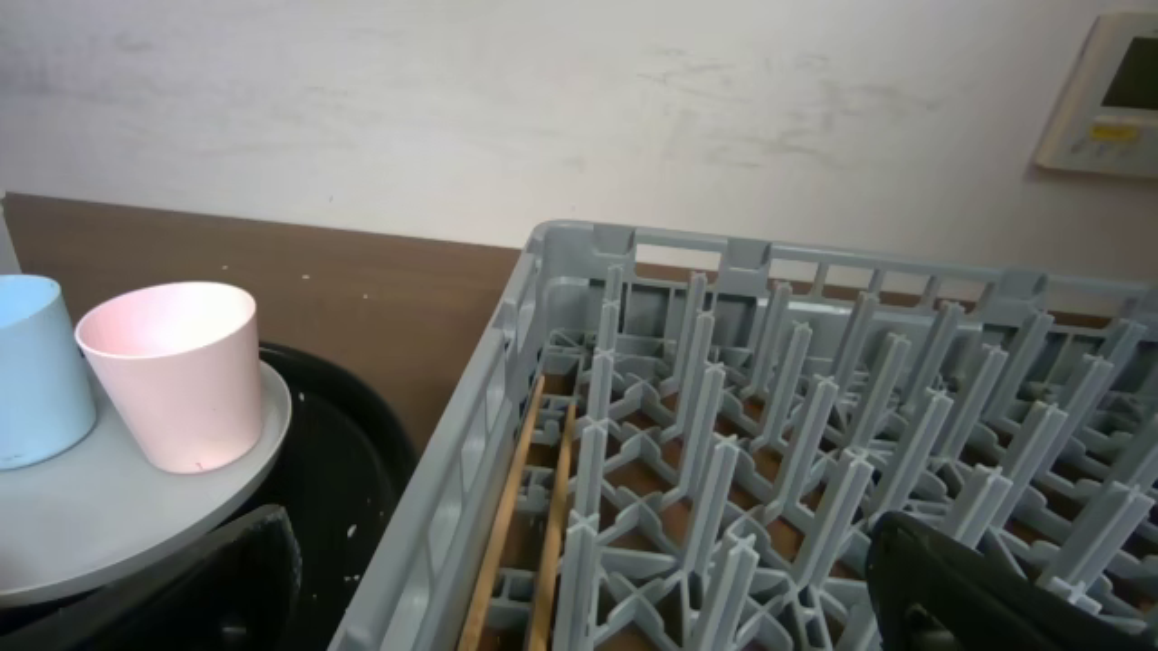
Quick check: how far is the wooden stick at <484, 586> from the light-blue cup at <46, 395> (mm)? -> 255
What would the pink cup at <167, 337> measure tip to tip (mm)? -> 101
Nearer to camera: the pink cup at <167, 337>, or the wooden stick at <484, 586>? -> wooden stick
